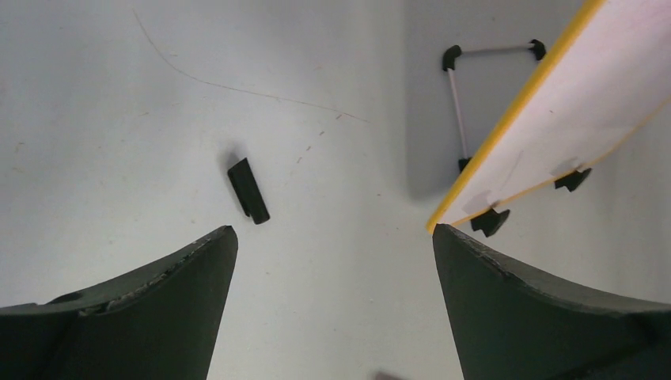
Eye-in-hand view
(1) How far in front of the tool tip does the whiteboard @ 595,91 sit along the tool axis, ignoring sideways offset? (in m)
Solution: 0.107 meters more.
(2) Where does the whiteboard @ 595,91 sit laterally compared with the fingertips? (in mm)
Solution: It's 168 millimeters right.
